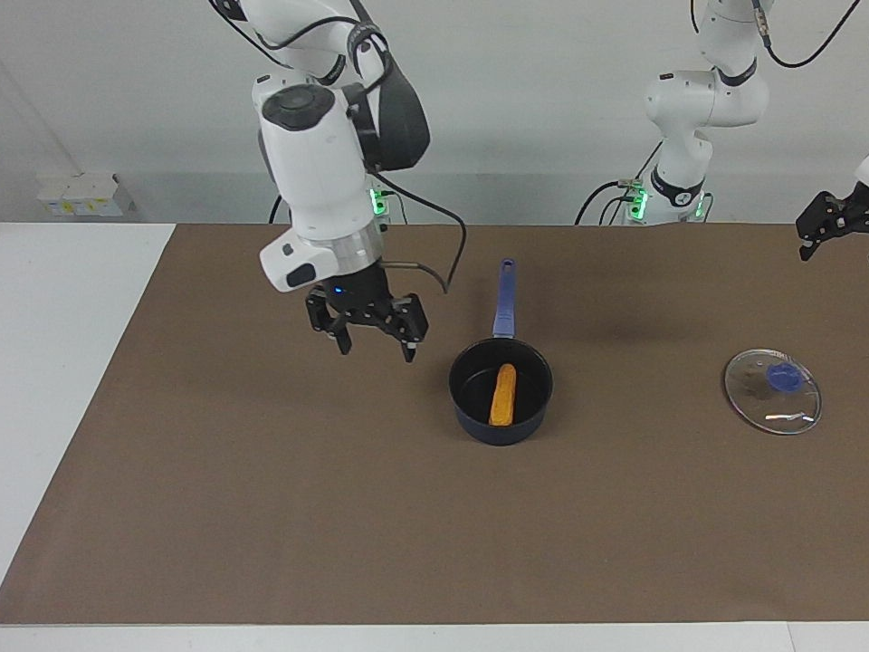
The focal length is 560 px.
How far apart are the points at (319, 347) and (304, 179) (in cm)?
57.2
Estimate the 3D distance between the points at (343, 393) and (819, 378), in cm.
86.2
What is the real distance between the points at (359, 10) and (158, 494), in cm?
77.0
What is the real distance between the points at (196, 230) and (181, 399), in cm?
42.8
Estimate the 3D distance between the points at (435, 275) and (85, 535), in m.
0.721
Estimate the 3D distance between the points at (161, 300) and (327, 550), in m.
0.629
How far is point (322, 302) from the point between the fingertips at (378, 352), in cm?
10.3
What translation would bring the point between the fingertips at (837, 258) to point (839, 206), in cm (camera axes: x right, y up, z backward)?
-4.7, 5.3, 8.0
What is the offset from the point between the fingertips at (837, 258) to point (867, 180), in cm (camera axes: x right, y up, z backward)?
-7.6, 5.9, 17.4
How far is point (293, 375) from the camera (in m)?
1.008
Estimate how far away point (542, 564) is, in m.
0.823
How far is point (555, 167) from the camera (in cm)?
191.3
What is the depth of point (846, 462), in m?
0.923
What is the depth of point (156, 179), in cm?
190.6
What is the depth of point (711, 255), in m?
1.184
